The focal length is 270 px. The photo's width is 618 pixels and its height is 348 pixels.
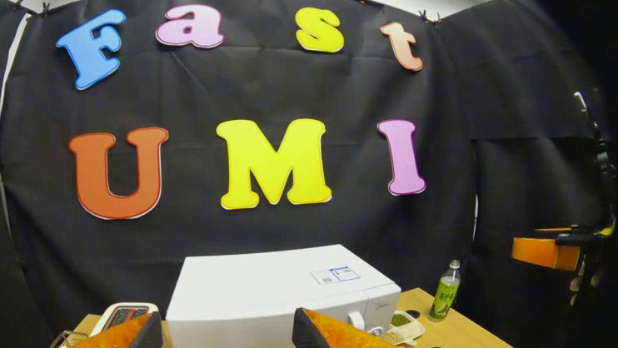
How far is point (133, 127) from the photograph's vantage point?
1.940 feet

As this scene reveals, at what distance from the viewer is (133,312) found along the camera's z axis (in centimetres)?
35.9

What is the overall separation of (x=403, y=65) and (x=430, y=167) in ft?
1.468

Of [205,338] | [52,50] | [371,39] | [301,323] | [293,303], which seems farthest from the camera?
[371,39]

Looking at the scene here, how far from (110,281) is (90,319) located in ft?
0.516

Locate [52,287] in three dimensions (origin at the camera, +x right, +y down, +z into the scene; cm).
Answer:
(-72.1, 37.1, 42.5)

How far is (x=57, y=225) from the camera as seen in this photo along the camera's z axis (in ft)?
1.507

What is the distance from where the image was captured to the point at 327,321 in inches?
4.89

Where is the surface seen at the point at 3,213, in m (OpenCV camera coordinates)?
(-0.814, 0.096, 0.347)

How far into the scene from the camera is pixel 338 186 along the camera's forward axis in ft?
2.757

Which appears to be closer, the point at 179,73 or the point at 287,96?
the point at 179,73

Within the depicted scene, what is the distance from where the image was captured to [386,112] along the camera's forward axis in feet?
2.990

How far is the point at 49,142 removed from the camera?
1.520ft

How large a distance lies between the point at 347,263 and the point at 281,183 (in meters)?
0.349

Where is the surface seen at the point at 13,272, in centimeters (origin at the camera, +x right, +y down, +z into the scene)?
(-79.9, 30.1, 33.2)

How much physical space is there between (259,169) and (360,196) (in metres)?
0.340

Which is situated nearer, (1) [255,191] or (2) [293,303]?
(2) [293,303]

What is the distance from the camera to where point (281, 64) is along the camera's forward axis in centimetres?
78.3

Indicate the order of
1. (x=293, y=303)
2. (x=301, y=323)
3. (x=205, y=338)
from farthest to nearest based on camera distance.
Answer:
(x=293, y=303) > (x=205, y=338) > (x=301, y=323)

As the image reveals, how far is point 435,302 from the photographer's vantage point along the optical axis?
588mm

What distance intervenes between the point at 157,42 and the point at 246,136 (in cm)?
44.3

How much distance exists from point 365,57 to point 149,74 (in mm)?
734

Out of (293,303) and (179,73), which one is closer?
(293,303)
